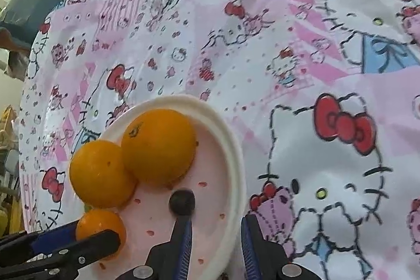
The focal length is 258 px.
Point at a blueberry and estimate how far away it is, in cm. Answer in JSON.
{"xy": [182, 202], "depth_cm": 19.8}
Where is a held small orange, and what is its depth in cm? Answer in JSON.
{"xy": [99, 227], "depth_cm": 18.1}
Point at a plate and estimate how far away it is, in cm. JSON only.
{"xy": [225, 148], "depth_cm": 18.4}
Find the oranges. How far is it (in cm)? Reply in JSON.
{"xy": [102, 173], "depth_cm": 20.6}
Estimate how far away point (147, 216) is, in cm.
22.1
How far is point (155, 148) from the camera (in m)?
0.183
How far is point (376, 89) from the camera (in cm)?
14.2
